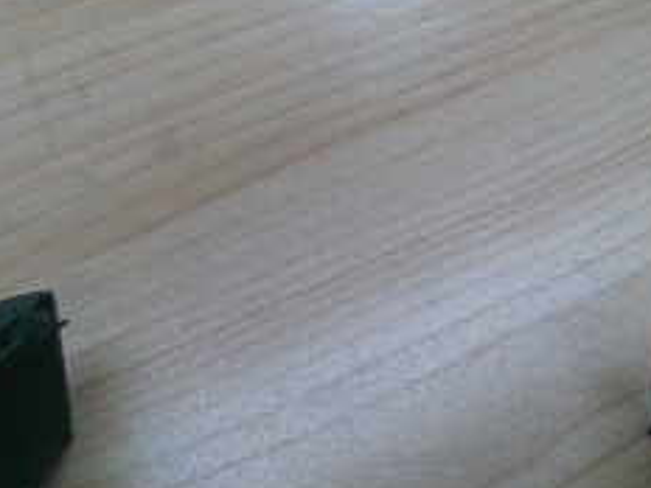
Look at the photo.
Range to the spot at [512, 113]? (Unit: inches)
approx. 5.0 in
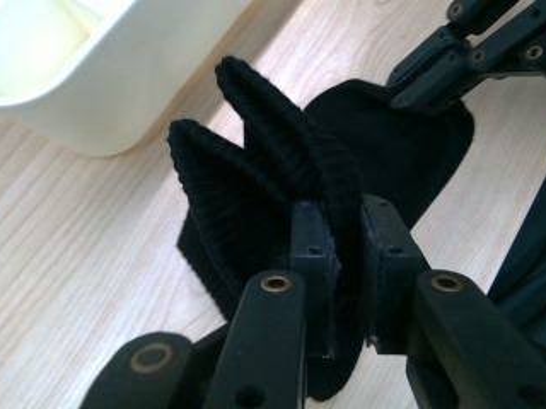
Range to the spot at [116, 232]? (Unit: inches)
approx. 7.7 in
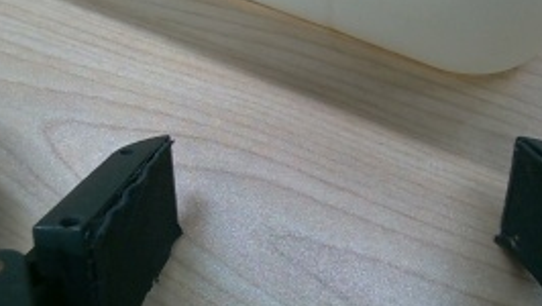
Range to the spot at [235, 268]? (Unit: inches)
approx. 4.0 in
